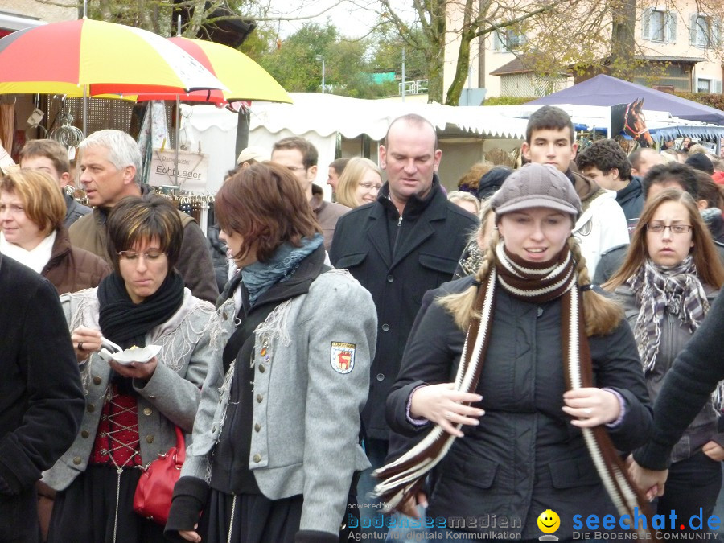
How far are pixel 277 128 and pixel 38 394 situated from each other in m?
10.5

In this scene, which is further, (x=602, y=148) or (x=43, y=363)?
(x=602, y=148)

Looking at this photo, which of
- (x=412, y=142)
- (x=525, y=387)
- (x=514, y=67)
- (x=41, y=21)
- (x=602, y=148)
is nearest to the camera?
(x=525, y=387)

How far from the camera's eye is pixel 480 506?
2.96m

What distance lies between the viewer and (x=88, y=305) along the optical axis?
4.01 meters

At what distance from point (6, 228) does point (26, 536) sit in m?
1.85

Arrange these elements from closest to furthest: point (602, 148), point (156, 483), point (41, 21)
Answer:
point (156, 483)
point (602, 148)
point (41, 21)

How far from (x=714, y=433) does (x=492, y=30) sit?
722 inches

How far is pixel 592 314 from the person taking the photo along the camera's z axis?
2.98 metres

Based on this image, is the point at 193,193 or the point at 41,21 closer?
the point at 193,193

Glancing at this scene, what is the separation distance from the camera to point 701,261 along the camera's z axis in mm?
4496

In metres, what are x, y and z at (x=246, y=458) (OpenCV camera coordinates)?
(-0.38, 0.61, 3.20)

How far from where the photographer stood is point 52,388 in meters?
3.14

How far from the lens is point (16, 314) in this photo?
306 cm

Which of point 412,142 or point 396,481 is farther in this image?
point 412,142

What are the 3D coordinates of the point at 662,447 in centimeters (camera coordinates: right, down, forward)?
(93, 55, 303)

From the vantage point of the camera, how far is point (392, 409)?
310cm

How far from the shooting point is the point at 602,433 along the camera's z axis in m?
2.86

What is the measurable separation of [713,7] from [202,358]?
21865 mm

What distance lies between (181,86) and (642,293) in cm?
396

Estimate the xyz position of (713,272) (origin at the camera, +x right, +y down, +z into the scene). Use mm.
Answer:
(1605, 4, 4461)

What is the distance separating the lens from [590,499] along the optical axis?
9.66 feet

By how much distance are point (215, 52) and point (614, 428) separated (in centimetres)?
706
